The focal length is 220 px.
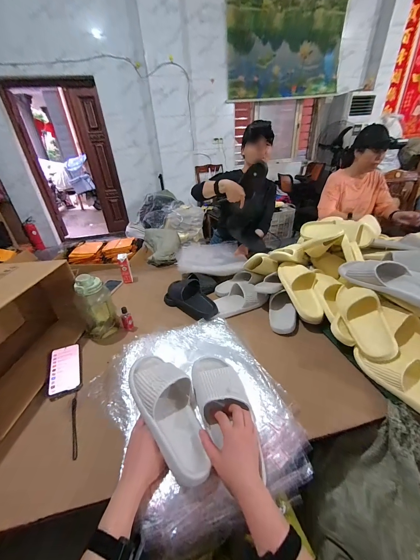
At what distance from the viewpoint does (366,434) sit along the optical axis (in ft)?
1.757

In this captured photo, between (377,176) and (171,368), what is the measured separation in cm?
188.1

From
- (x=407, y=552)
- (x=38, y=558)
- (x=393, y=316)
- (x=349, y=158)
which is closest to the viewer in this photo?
(x=407, y=552)

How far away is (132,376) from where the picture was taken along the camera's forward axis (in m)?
0.532

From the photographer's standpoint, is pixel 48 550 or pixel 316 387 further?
pixel 48 550

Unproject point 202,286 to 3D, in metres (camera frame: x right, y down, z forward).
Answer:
(-0.034, 0.028, 0.973)

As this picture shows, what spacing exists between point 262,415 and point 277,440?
5.1 centimetres

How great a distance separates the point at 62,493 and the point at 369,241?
1.176 metres

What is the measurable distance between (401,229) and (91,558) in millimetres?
1827

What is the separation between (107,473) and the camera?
0.474m

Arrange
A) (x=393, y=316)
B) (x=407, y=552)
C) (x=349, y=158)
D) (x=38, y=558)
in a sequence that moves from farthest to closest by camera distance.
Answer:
(x=349, y=158), (x=38, y=558), (x=393, y=316), (x=407, y=552)

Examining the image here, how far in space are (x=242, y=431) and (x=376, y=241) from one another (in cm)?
93.5

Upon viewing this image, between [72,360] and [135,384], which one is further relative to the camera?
[72,360]

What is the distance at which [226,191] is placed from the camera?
108.5cm

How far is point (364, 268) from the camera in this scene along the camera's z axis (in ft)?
2.141

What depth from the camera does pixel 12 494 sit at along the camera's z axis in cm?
42.9

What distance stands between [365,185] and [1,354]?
7.208 feet

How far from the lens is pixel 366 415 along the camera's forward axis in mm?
535

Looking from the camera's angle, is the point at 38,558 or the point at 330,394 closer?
the point at 330,394

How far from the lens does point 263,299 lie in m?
0.904

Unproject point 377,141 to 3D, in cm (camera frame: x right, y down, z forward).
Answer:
(103.2, -85.6, 137.8)

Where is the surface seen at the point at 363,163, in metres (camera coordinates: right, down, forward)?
(1.014, -0.770, 1.475)

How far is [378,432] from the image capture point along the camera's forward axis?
1.728ft
